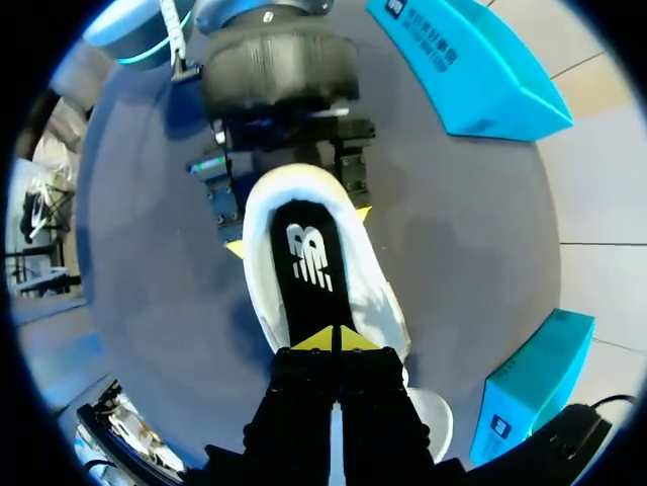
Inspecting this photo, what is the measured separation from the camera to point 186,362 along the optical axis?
0.189 metres

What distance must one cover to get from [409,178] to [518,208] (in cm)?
23.2

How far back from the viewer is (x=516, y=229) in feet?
0.867

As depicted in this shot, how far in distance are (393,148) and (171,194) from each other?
0.269m

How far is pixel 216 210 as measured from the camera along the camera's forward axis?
0.134 metres

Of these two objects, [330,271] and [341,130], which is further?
[330,271]

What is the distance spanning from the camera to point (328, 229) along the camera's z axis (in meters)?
0.164

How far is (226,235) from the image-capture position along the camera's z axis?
5.56 inches

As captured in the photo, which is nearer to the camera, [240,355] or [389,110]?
[240,355]

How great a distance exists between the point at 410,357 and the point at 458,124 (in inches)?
12.26

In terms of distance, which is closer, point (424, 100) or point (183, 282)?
point (183, 282)

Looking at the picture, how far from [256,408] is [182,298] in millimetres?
166

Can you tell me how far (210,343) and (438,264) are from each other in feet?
0.933

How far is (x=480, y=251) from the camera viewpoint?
0.815ft

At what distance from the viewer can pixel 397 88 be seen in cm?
22.9

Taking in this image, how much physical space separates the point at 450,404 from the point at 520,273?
0.832 ft

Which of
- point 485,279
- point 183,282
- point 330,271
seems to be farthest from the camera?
point 485,279

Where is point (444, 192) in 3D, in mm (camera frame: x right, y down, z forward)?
(134, -71, 238)

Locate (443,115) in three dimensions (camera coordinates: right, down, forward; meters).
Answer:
(0.149, -0.187, 0.230)

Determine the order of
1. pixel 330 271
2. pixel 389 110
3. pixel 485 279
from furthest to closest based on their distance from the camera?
pixel 485 279 > pixel 389 110 > pixel 330 271

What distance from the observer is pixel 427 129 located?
0.771 ft

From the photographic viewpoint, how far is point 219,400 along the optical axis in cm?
19.5

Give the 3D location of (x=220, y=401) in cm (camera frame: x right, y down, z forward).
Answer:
(-15.4, 20.1, 19.5)
